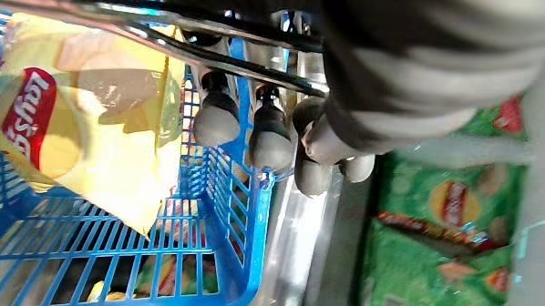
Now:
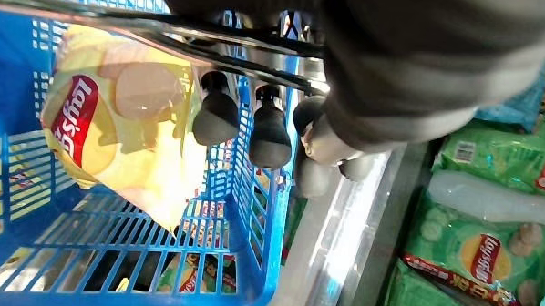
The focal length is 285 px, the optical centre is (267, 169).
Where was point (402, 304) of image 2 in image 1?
[381, 259]
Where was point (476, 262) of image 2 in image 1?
[446, 208]
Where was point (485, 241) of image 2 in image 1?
[452, 187]
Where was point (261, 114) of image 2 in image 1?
on the gripper
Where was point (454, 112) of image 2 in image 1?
on the gripper
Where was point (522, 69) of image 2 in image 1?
on the gripper
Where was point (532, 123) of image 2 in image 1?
hidden
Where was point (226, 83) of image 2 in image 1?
on the gripper
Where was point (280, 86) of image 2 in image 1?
on the gripper
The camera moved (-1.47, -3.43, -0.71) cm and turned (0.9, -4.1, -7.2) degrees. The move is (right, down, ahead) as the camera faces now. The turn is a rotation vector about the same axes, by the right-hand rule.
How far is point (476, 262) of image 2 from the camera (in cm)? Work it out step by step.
In image 1: (446, 208)
Lens distortion: small
Corrected for the turn = (446, 208) rotated by (-0.9, 4.1, 7.2) degrees = (469, 239)
Parallax in y = 239 - 262 = -23 px
Pixels from centre = 239 - 169 = 70 px
Depth = (focal length * move down - pixels from centre * move ahead) / parallax = (285 * (-3.43) - 70 * (-0.71)) / (-23) = (-977.55 - (-49.7)) / (-23) = -927.85 / (-23) = 40.3 cm
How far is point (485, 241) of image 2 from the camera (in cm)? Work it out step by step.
In image 1: (452, 187)
Lens distortion: small
Corrected for the turn = (452, 187) rotated by (-0.9, 4.1, 7.2) degrees = (478, 218)
Parallax in y = 218 - 241 = -23 px
Pixels from centre = 218 - 169 = 49 px
Depth = (focal length * move down - pixels from centre * move ahead) / parallax = (285 * (-3.43) - 49 * (-0.71)) / (-23) = (-977.55 - (-34.79)) / (-23) = -942.76 / (-23) = 41.0 cm
